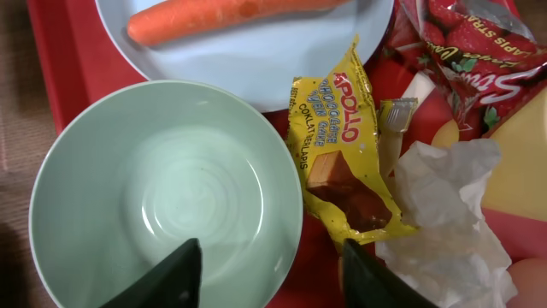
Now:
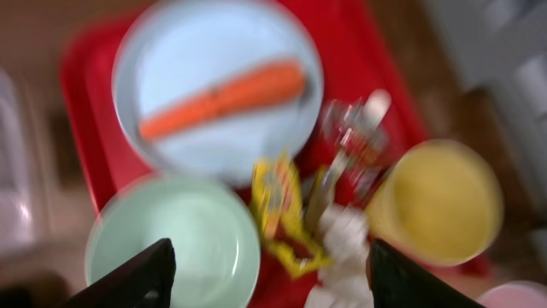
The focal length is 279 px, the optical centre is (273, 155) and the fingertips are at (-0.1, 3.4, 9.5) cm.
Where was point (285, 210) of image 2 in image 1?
[349, 141]
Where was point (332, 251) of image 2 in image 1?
[417, 213]
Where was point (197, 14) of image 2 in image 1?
out of view
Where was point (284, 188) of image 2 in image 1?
[346, 108]
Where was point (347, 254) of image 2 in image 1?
[446, 218]
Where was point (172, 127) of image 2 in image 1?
[176, 27]
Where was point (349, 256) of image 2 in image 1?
[449, 221]
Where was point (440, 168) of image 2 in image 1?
out of view
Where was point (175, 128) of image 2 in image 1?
[181, 30]
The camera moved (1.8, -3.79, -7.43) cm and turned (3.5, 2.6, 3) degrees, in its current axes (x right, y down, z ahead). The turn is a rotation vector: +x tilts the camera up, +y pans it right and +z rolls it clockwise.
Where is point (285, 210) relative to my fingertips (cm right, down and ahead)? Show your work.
Match in image 1: (349, 141)
Lens distortion: small
Corrected for the turn = (349, 141) rotated by (-3.5, -2.6, -3) degrees = (335, 155)
Parallax in y = 155 - 210 = -55 px
Pixels from centre = 155 - 155 = 0 px
Depth = (focal length · move down - pixels from centre · move ahead) / parallax = (279 · (-3.79) - 0 · (-7.43)) / (-55) = (-1057.41 - 0) / (-55) = -1057.41 / (-55) = 19.2 cm
Right of the camera = (x - centre x) · depth / focal length = (285 - 273) · 19.2 / 279 = 0.8 cm
Down from the camera = (y - centre y) · depth / focal length = (210 - 155) · 19.2 / 279 = 3.8 cm
Offset = (right, down, depth) - fingertips = (0.8, 3.8, 19.2) - (-0.1, 3.4, 9.5) = (0.9, 0.4, 9.7) cm
Between the fingers? no
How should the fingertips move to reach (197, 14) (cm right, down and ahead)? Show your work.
Match in image 1: out of view, so can't triangulate
Depth ≈ 26.2 cm
Right of the camera ≈ -7.3 cm
Down from the camera ≈ -13.4 cm
Offset = (right, down, depth) - fingertips = (-7.3, -13.4, 26.2) - (-0.1, 3.4, 9.5) = (-7.2, -16.8, 16.7) cm
Between the fingers? no
